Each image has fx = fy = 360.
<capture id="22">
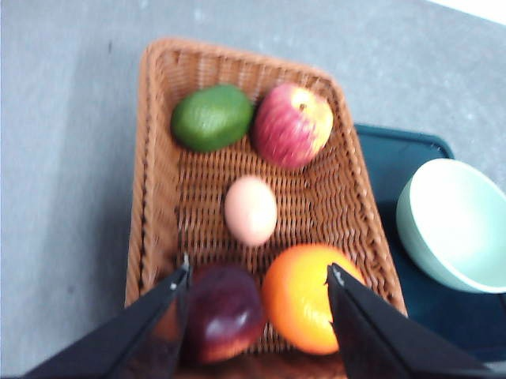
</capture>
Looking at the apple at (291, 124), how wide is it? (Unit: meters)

about 0.071 meters

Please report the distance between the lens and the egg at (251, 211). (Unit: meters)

about 0.286 meters

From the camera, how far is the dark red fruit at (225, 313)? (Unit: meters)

about 0.220 meters

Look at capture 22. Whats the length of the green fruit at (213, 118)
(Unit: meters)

about 0.075 meters

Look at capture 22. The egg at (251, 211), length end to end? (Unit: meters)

about 0.061 meters

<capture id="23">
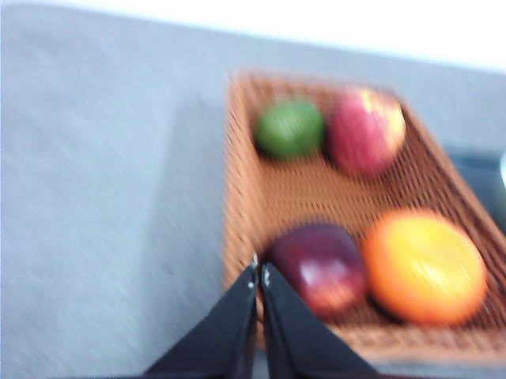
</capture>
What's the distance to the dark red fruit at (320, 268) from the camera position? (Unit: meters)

about 0.204 meters

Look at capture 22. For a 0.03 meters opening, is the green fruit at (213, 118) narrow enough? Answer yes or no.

no

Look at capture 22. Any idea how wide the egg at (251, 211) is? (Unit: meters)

about 0.043 meters

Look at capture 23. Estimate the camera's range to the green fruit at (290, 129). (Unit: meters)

about 0.332 meters

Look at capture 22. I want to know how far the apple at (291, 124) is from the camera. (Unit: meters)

about 0.307 meters

